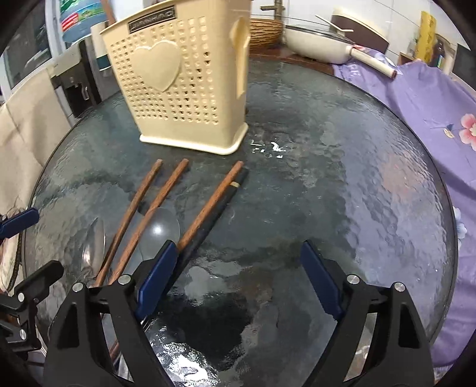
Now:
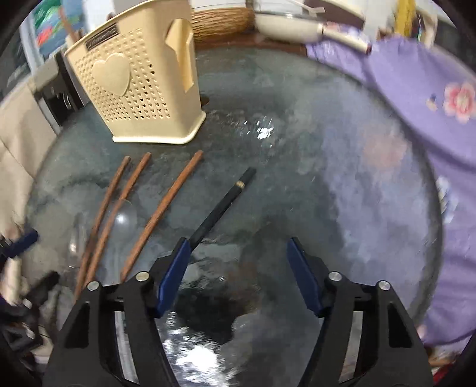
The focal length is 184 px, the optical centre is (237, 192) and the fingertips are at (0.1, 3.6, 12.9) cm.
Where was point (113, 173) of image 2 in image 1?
[140, 176]
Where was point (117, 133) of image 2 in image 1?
[146, 132]
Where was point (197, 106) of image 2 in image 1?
[241, 116]
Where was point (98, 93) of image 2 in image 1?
[134, 84]
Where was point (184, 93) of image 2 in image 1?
[236, 99]
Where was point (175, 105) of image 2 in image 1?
[226, 111]
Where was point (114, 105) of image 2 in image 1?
[151, 100]
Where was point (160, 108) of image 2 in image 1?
[208, 111]
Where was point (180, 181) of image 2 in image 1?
[219, 193]
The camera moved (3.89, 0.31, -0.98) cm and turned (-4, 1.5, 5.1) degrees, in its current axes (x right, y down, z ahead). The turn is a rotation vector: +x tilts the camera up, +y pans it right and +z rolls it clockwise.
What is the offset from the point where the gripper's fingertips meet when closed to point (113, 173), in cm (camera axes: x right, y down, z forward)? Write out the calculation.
Match in image 1: (140, 176)
Lens distortion: too large to triangulate
Estimated depth: about 18.1 cm
Right of the camera: about -14.8 cm
Down from the camera: about -2.2 cm
Offset = (right, down, depth) - fingertips = (-14.8, -2.2, 18.1) - (0.1, 3.6, 12.9) = (-14.9, -5.8, 5.2) cm
Between the fingers? no
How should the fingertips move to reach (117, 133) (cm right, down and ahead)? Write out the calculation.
Match in image 1: (146, 132)
Lens distortion: too large to triangulate
Estimated depth: about 20.2 cm
Right of the camera: about -16.5 cm
Down from the camera: about -8.1 cm
Offset = (right, down, depth) - fingertips = (-16.5, -8.1, 20.2) - (0.1, 3.6, 12.9) = (-16.6, -11.7, 7.3) cm
Between the fingers? no
